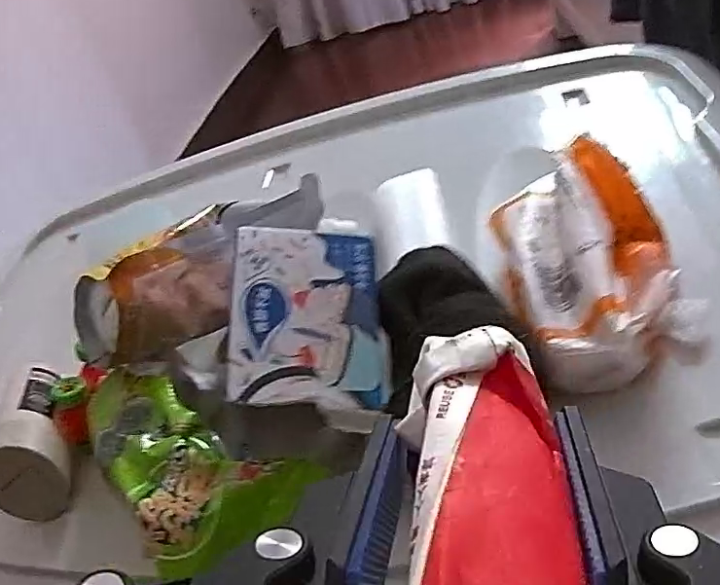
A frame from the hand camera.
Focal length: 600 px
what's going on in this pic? A gripper is at a cluttered white surface with a red and white package between its jaws and assorted packaging and other items beyond it.
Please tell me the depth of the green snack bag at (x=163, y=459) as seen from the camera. 21.4 cm
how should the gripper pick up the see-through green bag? Gently, by an edge, without crushing the contents
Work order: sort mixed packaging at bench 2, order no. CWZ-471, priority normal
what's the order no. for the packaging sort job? The order number is CWZ-471.
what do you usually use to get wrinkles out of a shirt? An iron or a steamer
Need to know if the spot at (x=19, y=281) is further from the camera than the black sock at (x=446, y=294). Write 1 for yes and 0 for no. 1
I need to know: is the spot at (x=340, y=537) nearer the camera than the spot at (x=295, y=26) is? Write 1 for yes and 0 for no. 1
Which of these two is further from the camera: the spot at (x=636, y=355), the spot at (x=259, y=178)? the spot at (x=259, y=178)
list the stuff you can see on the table snack bags, a carton, black cloth, white cylinders, orange and white package
